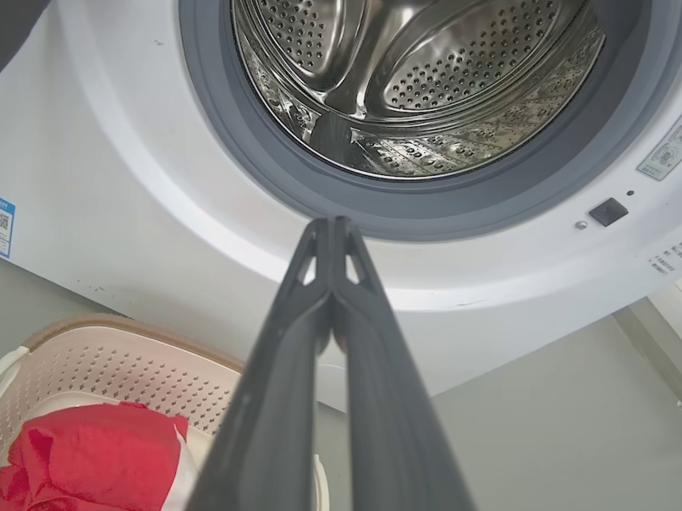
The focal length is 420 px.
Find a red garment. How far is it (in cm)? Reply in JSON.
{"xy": [90, 469], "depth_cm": 34.8}
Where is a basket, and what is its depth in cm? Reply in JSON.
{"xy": [101, 358], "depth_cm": 42.7}
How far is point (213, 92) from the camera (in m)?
0.326
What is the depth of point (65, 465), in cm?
33.8
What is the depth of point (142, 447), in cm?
37.9
